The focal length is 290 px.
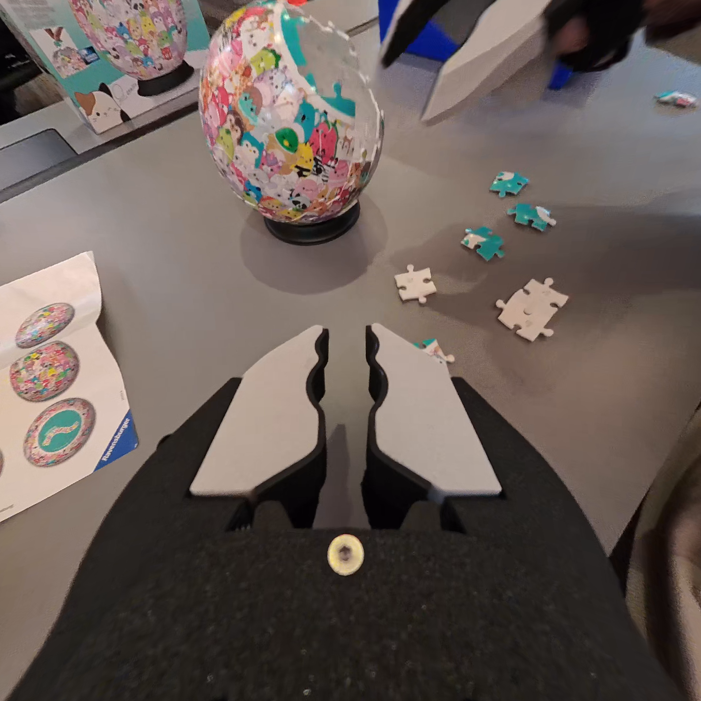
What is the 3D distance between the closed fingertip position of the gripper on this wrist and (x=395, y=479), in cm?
8.6

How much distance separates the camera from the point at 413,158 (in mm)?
311

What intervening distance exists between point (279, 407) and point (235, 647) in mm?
50

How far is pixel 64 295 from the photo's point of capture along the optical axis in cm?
25.3

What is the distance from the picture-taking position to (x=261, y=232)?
0.275 meters

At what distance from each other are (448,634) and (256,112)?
225 mm

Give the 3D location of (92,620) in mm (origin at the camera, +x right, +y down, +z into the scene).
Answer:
(-39, 41, 45)

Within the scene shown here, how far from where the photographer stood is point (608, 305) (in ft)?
0.714

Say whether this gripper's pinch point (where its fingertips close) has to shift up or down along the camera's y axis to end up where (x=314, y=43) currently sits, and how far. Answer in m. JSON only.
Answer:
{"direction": "up", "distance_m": 0.161}

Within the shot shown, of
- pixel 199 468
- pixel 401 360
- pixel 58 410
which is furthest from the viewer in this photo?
pixel 58 410

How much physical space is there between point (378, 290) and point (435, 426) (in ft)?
0.567

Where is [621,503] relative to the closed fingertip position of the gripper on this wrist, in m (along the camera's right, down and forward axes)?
(0.150, 0.094, 0.018)

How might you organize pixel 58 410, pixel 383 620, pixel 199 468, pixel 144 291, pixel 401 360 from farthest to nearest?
1. pixel 144 291
2. pixel 58 410
3. pixel 401 360
4. pixel 199 468
5. pixel 383 620

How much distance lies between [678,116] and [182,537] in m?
0.544

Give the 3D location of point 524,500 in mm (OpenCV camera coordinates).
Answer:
(36, 31, 61)

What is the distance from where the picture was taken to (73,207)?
307 millimetres

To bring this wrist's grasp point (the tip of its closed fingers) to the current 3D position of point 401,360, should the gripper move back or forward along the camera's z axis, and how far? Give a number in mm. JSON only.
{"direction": "back", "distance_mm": 41}

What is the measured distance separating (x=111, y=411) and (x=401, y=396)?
21.5cm

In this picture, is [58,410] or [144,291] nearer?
[58,410]

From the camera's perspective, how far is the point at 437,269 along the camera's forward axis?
9.54 inches

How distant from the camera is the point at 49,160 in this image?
0.349 m

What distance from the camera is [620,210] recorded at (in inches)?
10.23

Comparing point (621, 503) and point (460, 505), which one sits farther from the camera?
point (621, 503)

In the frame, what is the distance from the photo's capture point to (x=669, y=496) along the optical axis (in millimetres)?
168

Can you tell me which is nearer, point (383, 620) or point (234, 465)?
point (383, 620)

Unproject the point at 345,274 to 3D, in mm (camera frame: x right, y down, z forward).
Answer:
(-4, -64, 246)

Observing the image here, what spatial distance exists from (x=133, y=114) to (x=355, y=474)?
1.691 ft
